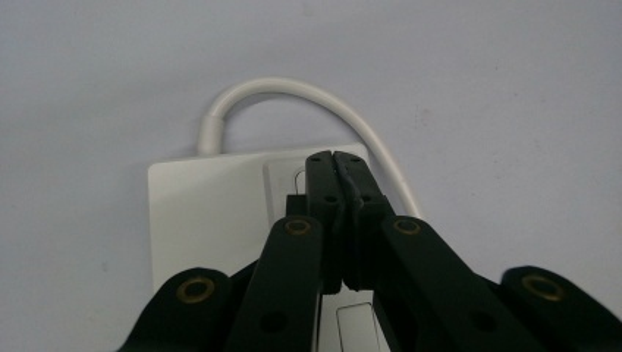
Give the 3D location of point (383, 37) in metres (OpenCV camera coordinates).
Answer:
(0.038, -0.073, 0.167)

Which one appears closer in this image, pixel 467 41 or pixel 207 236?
pixel 207 236

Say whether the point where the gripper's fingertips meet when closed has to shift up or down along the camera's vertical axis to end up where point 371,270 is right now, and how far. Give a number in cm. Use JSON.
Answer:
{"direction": "down", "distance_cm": 2.1}

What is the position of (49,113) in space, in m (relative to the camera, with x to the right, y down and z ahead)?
(-0.113, -0.027, 0.136)

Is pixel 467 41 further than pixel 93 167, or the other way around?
pixel 467 41

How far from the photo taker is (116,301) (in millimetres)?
127

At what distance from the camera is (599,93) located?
0.183 meters

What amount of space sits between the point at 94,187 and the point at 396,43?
159 mm

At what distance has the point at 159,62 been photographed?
0.147 meters

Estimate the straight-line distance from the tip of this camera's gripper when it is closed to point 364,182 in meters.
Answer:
0.024

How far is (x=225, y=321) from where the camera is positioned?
0.181 ft

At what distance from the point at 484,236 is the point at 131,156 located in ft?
0.551

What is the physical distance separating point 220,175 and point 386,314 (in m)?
0.076

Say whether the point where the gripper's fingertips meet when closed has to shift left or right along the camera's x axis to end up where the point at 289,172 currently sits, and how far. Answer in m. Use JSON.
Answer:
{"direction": "left", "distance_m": 0.018}

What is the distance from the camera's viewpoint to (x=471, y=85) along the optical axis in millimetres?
169

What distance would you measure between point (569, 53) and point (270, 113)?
18.0 centimetres

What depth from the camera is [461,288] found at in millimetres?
56

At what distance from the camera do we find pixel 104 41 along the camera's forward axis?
145 millimetres

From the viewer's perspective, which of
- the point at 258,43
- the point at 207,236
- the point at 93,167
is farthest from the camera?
the point at 258,43

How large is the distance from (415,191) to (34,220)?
0.538ft

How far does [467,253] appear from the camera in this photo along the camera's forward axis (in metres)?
0.151

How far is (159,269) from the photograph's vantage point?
109 millimetres

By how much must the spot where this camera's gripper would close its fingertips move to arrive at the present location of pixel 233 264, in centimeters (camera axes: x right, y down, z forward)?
(-3.7, 2.9, 0.1)

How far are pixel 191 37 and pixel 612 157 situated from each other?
0.766 ft

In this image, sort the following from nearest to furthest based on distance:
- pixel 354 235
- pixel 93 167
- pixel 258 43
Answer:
1. pixel 354 235
2. pixel 93 167
3. pixel 258 43

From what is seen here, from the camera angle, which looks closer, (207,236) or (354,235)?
(354,235)

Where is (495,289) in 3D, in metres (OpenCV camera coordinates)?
(0.036, 0.022, 0.062)
